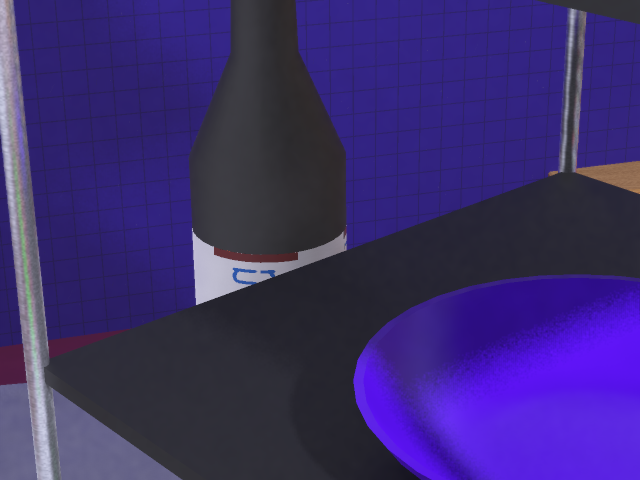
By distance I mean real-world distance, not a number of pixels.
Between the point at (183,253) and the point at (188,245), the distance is 21 mm.
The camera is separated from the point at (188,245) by 2979 mm.
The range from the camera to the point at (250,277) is 666 mm.
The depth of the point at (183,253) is 2983 mm.
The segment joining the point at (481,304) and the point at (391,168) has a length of 2574 mm.
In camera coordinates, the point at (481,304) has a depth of 481 mm.
